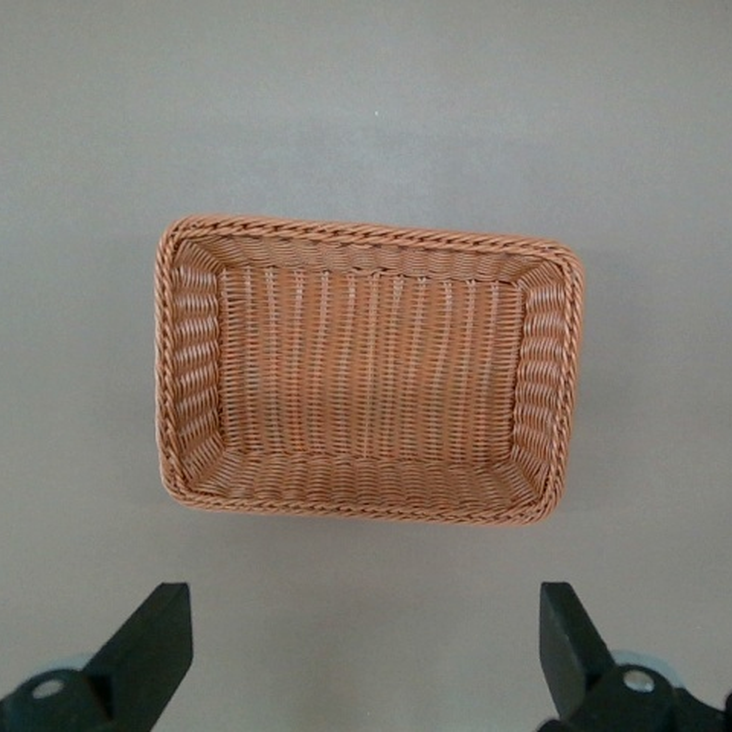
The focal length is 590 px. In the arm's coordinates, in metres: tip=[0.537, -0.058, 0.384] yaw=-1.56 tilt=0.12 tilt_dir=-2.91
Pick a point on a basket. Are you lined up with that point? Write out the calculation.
Basket: at (354, 369)
Where the gripper would land: (381, 355)
Offset right in the image ~ -0.024 m
Offset up in the image ~ -0.012 m
Image right, in the arm's axes = (cos(yaw), sin(yaw)) = (cos(-1.56), sin(-1.56)) = (0.011, -1.000)
Image up, in the arm's axes = (-sin(yaw), cos(yaw)) = (1.000, 0.011)
Move = offset right * image right + offset up * image up = -0.024 * (0.011, -1.000) + (-0.012) * (1.000, 0.011) = (-0.012, 0.024) m
Goal = tip + move = (0.537, -0.058) + (-0.012, 0.024) = (0.525, -0.034) m
Distance to move = sqrt((-0.012)**2 + 0.024**2) = 0.027 m
Lined up (within 0.02 m)? 0.027 >= 0.02, so no
